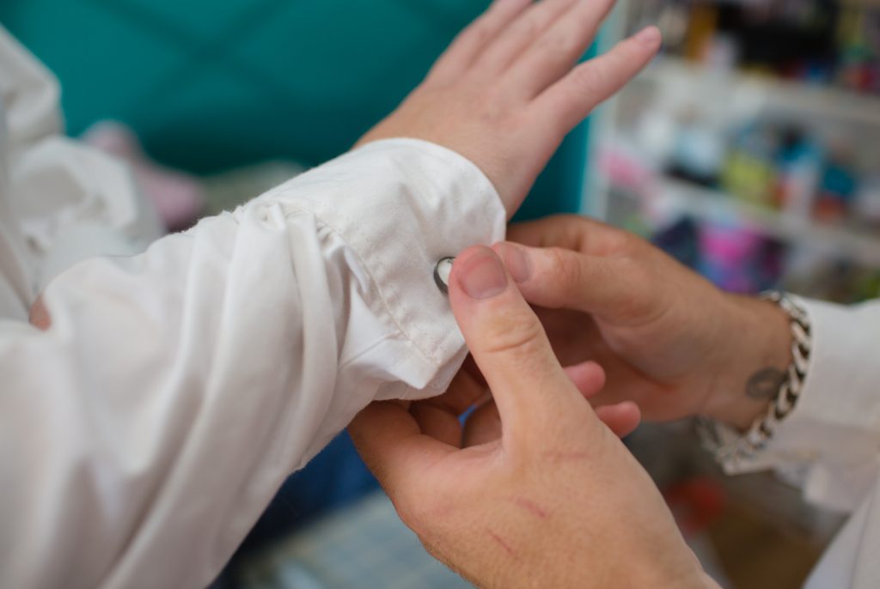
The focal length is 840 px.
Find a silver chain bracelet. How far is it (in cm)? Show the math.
Pixel: (779, 405)
Edge pixels: (725, 470), (808, 318)
Apparent size = √((808 - 725)² + (470 - 318)²) = 173 px
True size ≈ 6.8 cm
Distance = focal length × true size / apparent size = 840 × 6.8 / 173 = 33.0 cm
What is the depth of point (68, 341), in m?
0.205
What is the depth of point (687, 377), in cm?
32.2
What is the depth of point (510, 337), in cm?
22.1
